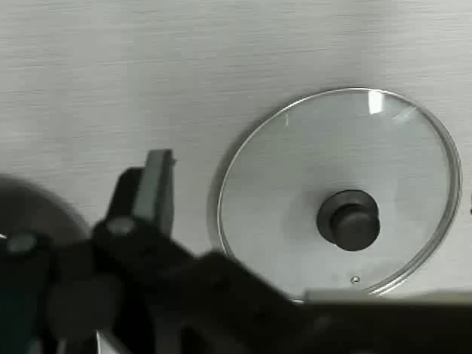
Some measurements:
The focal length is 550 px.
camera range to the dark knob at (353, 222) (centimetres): 50
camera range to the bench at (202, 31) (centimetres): 48
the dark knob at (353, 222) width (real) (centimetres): 6
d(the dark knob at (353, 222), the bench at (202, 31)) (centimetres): 22
